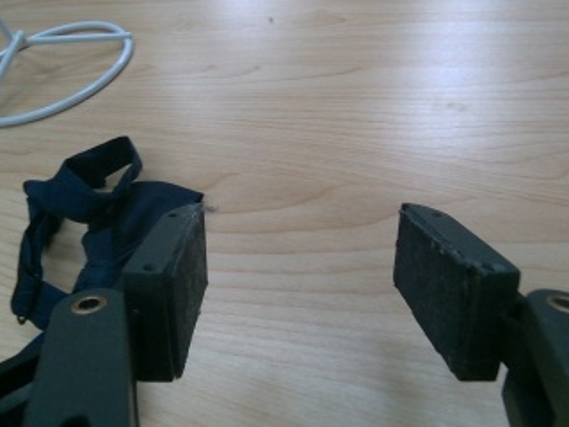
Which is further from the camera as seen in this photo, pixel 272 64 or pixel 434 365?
pixel 272 64

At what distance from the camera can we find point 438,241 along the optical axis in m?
0.081

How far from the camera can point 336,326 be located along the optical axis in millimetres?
138

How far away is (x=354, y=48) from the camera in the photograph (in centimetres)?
24.9

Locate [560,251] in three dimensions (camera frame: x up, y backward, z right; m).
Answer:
(-0.014, -0.145, 0.102)

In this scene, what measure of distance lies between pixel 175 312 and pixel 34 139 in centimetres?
22.4

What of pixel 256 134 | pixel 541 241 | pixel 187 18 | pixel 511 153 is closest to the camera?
pixel 541 241

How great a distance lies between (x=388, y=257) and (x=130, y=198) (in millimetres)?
114

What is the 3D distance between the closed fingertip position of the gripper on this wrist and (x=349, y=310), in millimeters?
45

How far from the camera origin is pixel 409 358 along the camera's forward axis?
12.9 cm

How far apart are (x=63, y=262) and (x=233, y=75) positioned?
0.152m

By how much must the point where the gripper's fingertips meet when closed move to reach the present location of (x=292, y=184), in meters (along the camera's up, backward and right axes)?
(0.020, -0.071, -0.001)

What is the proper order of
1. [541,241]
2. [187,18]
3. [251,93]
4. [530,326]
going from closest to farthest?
1. [530,326]
2. [541,241]
3. [251,93]
4. [187,18]

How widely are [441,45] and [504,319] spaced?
0.701 feet

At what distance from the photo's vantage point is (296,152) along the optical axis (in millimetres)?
196

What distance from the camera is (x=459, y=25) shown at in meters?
0.249

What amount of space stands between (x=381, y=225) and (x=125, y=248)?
106 mm

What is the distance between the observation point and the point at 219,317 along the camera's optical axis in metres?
0.146

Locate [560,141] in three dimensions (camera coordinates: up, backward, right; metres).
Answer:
(0.033, -0.178, 0.125)

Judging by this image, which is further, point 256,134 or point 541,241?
point 256,134

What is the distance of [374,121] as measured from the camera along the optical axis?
0.665 ft

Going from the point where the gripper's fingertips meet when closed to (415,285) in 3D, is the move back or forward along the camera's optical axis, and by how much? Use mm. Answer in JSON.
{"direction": "back", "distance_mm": 22}

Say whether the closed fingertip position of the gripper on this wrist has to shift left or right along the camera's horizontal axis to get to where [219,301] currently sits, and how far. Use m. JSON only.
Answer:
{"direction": "left", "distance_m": 0.030}

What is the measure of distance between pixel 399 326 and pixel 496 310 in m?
0.068

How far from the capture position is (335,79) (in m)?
0.232

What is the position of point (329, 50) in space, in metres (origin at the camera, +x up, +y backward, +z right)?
(0.106, -0.252, 0.029)
